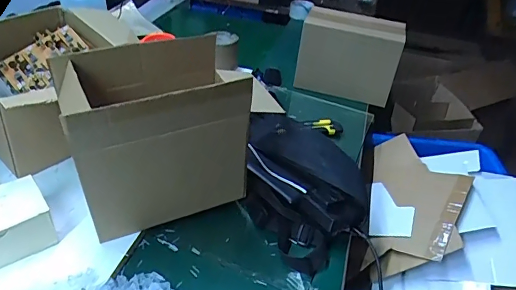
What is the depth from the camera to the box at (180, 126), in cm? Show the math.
Edge pixels: (77, 174), (282, 108)
Actual size across the view ≈ 30.3 cm
Size in pixels = √((282 - 77)² + (174 - 108)²) = 215 px
Focal length ≈ 420 px
Distance from the camera = focal length × actual size / size in pixels = 420 × 30.3 / 215 = 59.2 cm
